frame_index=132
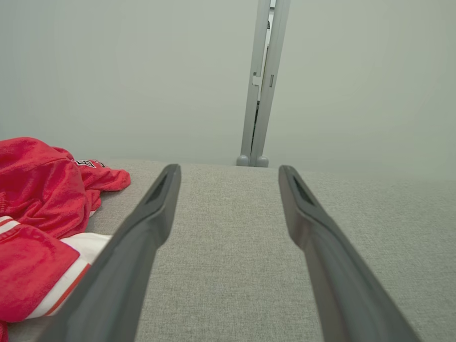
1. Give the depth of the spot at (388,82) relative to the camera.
72.5 centimetres
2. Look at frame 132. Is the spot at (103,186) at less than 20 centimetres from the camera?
no
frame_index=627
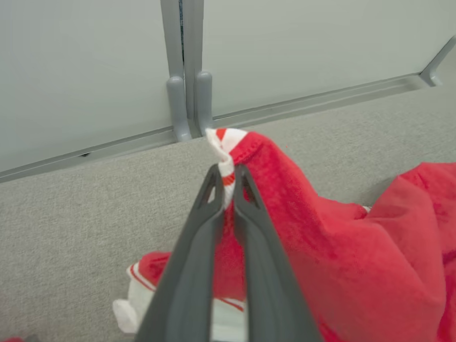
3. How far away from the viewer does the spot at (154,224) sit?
23.5 centimetres
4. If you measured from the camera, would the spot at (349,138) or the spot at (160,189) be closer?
the spot at (160,189)
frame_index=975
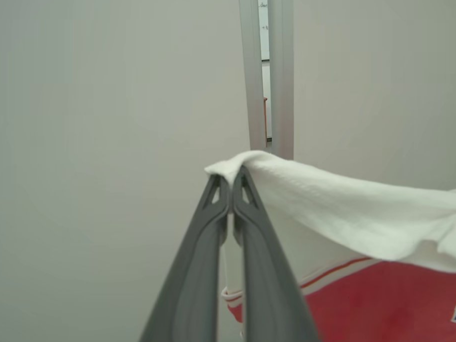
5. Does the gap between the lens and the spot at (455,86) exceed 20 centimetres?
yes
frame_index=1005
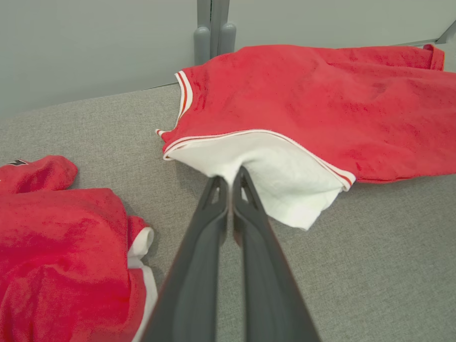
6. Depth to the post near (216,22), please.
55.8 centimetres
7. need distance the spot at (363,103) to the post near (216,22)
43.5 centimetres
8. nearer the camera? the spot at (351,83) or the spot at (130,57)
the spot at (351,83)
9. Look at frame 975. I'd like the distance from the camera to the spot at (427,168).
52.0 centimetres
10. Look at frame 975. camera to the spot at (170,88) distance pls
36.9 centimetres
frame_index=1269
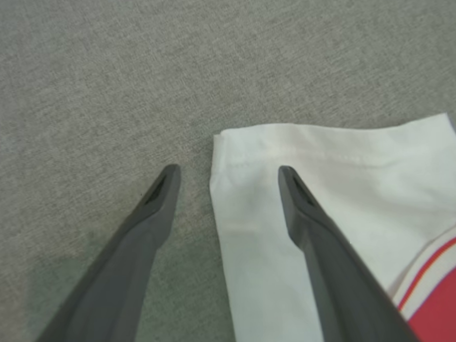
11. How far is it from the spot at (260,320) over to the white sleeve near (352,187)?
7.7 centimetres
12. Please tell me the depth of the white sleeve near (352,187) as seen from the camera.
12.3 centimetres
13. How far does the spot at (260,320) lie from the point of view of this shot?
11.6 centimetres
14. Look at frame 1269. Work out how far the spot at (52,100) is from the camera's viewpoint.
11.0 centimetres
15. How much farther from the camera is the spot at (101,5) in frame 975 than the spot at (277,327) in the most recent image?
19.8 centimetres
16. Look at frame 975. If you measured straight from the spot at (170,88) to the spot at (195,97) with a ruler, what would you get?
4.0 centimetres
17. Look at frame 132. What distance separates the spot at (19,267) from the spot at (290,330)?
23.0 centimetres
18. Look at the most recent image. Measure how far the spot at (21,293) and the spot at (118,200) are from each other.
5.8 centimetres
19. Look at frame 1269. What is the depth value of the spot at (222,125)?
11.8 centimetres
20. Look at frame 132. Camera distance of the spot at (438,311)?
24.0 centimetres
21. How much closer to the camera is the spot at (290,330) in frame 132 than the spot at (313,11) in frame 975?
15.9 centimetres
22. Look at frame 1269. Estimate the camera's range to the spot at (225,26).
12.2 centimetres
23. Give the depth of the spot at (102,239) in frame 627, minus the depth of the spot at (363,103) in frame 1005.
-5.3 centimetres
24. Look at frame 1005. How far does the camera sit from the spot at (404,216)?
26.1 centimetres
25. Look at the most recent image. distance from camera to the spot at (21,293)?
10.3 centimetres
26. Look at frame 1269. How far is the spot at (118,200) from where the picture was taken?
11.0 centimetres
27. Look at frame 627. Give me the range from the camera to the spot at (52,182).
25.9 centimetres
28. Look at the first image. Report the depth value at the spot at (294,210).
8.5 centimetres
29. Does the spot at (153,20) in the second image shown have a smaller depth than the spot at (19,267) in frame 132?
no
